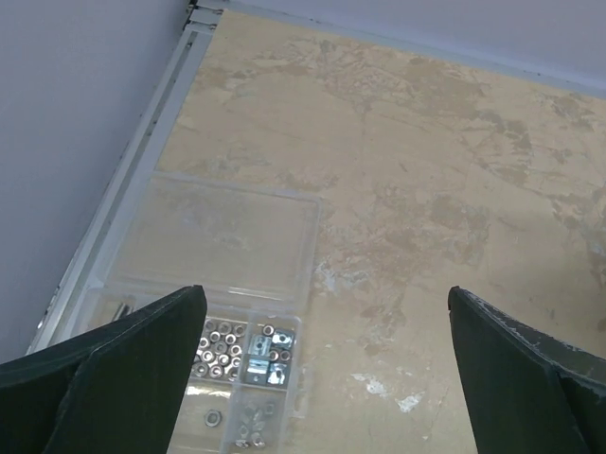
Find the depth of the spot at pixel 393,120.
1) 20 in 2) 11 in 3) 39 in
1)
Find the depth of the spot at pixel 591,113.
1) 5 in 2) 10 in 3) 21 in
3)
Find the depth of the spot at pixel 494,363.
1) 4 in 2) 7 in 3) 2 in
1)
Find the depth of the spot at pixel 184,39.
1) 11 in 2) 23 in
2)
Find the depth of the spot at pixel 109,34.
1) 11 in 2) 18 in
2)
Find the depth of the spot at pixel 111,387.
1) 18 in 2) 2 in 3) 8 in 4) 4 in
4)
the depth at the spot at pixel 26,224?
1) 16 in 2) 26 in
1)
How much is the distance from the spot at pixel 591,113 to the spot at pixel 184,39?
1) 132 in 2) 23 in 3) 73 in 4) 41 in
2)
